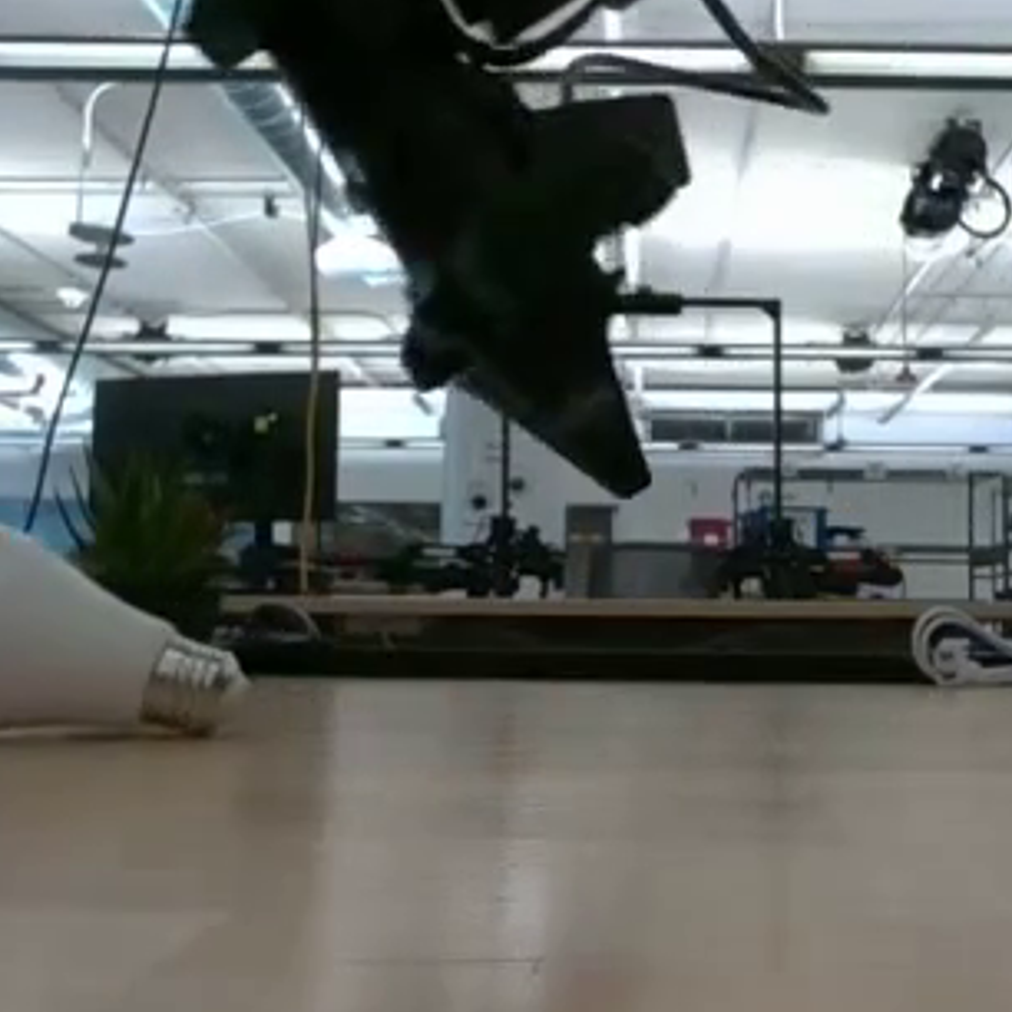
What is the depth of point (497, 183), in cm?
29.1
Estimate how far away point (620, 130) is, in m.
0.301
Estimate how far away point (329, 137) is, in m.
0.364
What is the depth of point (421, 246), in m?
0.358
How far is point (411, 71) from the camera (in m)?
0.347
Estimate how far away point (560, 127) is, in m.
0.367
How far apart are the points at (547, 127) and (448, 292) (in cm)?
6.8
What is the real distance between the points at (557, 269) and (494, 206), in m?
0.063
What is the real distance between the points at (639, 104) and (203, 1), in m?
0.145
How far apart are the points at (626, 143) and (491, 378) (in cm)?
10.3
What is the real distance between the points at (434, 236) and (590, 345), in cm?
6.3
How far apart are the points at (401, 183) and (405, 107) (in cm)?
2.4
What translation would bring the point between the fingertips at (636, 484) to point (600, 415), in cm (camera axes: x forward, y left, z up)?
-1.6, 1.3, 2.4
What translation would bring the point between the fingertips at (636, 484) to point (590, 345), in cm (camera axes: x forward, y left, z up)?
-2.0, 1.6, 4.8
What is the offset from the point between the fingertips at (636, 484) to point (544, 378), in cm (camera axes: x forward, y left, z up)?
-2.9, 3.1, 3.5
